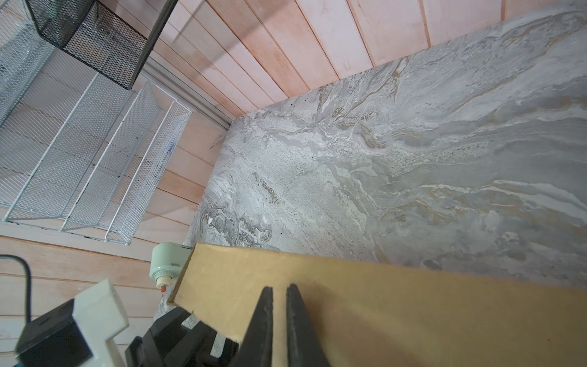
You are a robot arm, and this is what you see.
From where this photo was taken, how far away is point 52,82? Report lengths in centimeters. Approx. 42.7 centimeters
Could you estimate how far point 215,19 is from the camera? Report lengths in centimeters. Approx. 37.5 centimeters
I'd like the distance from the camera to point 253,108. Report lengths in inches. Approx. 23.2 inches
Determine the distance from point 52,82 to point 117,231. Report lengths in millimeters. Approx. 320 millimeters
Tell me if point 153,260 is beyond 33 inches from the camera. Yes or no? No
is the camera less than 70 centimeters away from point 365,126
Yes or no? Yes
